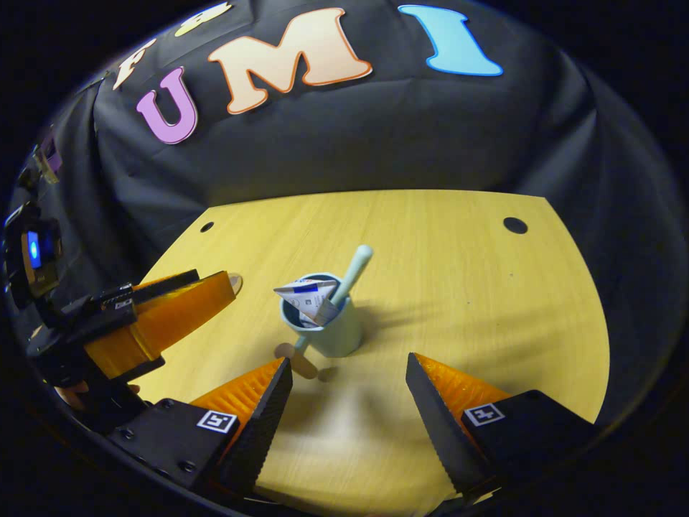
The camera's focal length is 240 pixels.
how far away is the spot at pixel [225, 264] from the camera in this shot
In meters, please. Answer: Approximately 0.49 meters.
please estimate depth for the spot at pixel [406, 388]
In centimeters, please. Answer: Approximately 23 centimeters.
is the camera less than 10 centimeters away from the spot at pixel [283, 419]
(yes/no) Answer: No.
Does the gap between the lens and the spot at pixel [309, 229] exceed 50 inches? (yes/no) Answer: No.
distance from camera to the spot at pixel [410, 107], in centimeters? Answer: Approximately 37 centimeters.
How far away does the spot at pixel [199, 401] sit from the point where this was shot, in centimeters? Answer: Approximately 7 centimeters.
